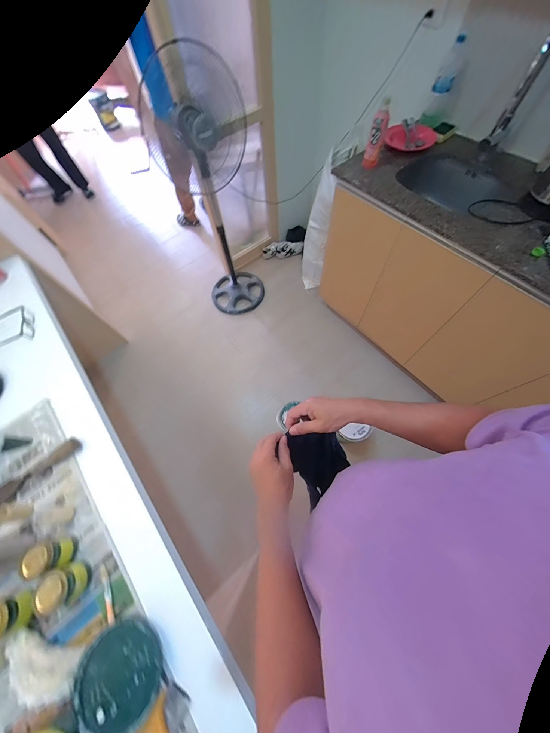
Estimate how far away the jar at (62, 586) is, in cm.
53.8
